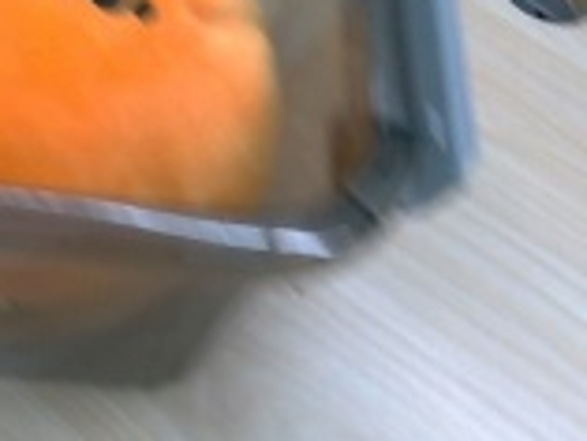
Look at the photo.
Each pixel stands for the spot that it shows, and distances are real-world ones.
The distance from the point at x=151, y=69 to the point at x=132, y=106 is 10 mm.
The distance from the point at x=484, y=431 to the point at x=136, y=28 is 181 mm.
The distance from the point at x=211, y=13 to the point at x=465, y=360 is 160 mm.
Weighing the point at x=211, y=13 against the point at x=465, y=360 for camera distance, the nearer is the point at x=211, y=13.
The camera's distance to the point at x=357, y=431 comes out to 274 mm.
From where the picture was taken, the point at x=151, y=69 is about 188 mm away.
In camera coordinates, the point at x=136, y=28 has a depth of 188 mm.
